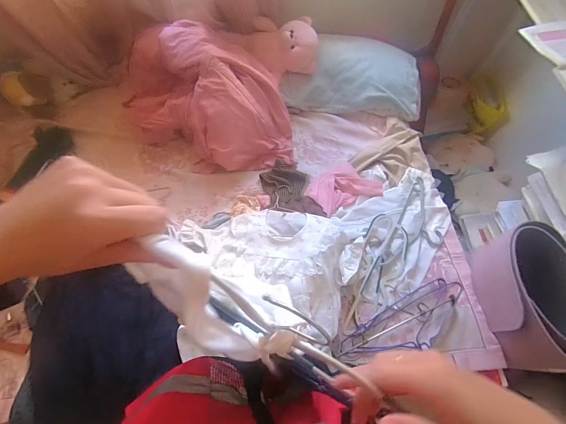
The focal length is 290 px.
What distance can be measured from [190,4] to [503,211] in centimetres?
145.9

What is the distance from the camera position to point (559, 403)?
882 mm

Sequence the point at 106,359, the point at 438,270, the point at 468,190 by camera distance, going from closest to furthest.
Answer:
1. the point at 106,359
2. the point at 438,270
3. the point at 468,190

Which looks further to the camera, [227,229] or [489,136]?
[489,136]

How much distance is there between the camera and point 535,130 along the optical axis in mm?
1248

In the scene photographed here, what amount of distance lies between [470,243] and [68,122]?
1846mm

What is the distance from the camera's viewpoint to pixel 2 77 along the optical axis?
1.166m

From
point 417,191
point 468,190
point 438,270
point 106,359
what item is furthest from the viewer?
point 468,190

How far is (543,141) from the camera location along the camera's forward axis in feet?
3.994

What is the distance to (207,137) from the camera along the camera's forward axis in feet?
3.493

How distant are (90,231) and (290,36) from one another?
1175mm

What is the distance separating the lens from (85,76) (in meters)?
1.255

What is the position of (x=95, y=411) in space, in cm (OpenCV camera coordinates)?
(-51.0, 54.2, 78.8)

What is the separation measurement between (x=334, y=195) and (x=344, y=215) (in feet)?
0.263

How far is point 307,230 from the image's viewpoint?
0.933m

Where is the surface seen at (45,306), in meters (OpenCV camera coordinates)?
(-0.766, 0.305, 0.935)

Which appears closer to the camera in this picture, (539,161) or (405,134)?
(539,161)

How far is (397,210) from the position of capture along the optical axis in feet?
3.441

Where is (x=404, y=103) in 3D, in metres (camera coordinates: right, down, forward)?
(0.513, -0.455, 1.220)

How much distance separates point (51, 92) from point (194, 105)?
70.9 centimetres

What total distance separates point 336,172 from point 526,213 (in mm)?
717

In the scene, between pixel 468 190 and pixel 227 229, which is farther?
pixel 468 190

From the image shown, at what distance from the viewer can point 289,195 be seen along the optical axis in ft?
3.519
